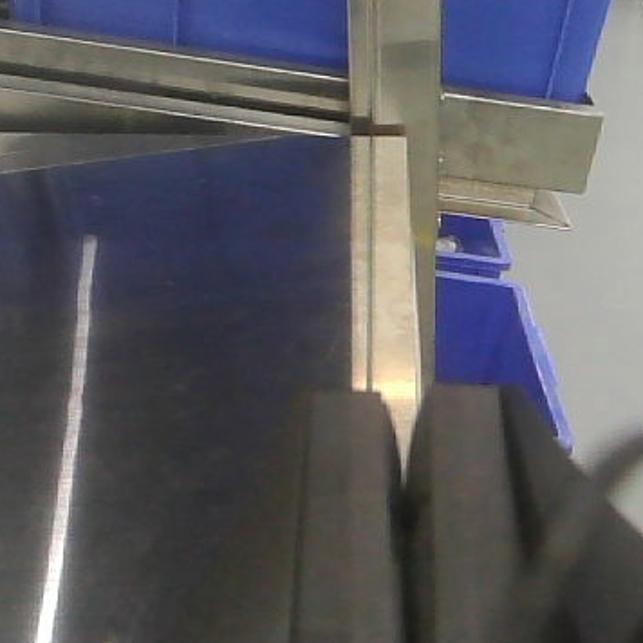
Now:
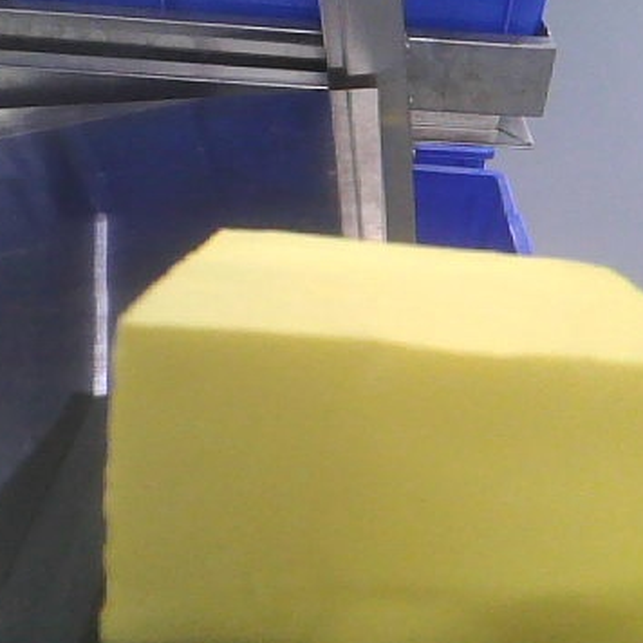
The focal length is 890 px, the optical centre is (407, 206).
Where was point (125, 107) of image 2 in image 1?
[119, 140]
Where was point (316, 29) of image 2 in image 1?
[343, 76]
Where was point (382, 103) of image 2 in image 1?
[409, 155]
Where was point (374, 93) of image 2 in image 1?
[402, 141]
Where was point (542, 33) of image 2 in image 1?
[587, 102]
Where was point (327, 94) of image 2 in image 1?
[349, 142]
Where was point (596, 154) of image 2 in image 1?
[609, 287]
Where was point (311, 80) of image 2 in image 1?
[331, 128]
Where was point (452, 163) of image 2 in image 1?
[467, 271]
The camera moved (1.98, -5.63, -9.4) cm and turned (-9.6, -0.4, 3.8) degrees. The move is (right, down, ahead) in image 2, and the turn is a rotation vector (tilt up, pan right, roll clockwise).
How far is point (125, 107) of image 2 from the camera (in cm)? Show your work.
Match in image 1: (119, 140)
Lens distortion: small
Corrected for the turn = (119, 140) rotated by (9.6, 0.4, -3.8) degrees = (110, 7)
Shift in y = 7 - 107 = -100 px
Pixels from centre = 7 - 206 = -199 px
Depth = (focal length * move down - pixels from centre * move ahead) / shift = (890 * (-5.63) - (-199) * (-9.4)) / (-100) = (-5010.7 - 1870.6) / (-100) = -6881.3 / (-100) = 68.8 cm
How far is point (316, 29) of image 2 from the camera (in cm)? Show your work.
Match in image 1: (343, 76)
Lens distortion: small
Corrected for the turn = (343, 76) rotated by (9.6, 0.4, -3.8) degrees = (333, -77)
Shift in y = -77 - 29 = -106 px
Pixels from centre = -77 - 206 = -283 px
Depth = (focal length * move down - pixels from centre * move ahead) / shift = (890 * (-5.63) - (-283) * (-9.4)) / (-106) = (-5010.7 - 2660.2) / (-106) = -7670.9 / (-106) = 72.4 cm
